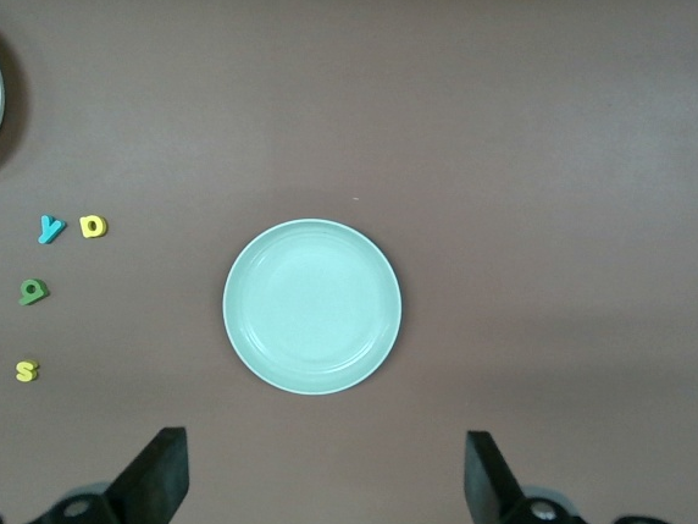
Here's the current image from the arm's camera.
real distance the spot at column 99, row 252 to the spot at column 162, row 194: 10.3cm.
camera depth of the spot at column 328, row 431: 56.4cm.
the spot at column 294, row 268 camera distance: 53.9cm.
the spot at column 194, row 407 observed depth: 56.9cm.
